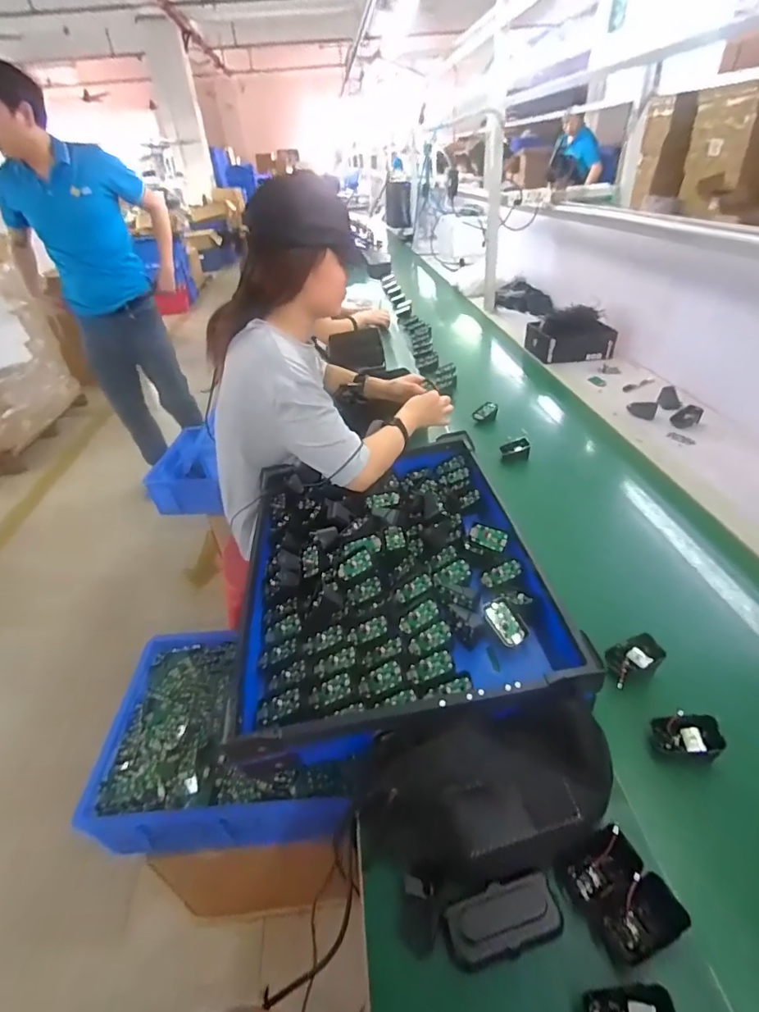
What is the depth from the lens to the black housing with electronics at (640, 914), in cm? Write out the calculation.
Edge pixels: (605, 949), (678, 899)
Actual size parallel to the image plane ~ 7.9 cm
Size in the image = sqrt((678 - 605)**2 + (949 - 899)**2) = 88 px
Focal length ~ 480 px
Depth = focal length * actual size / size in the image = 480 * 7.9 / 88 = 43.1 cm
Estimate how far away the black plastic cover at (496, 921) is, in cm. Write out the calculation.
Edge pixels: (448, 942), (554, 898)
Actual size parallel to the image plane ~ 10.7 cm
Size in the image = sqrt((554 - 448)**2 + (942 - 898)**2) = 115 px
Depth = focal length * actual size / size in the image = 480 * 10.7 / 115 = 44.7 cm
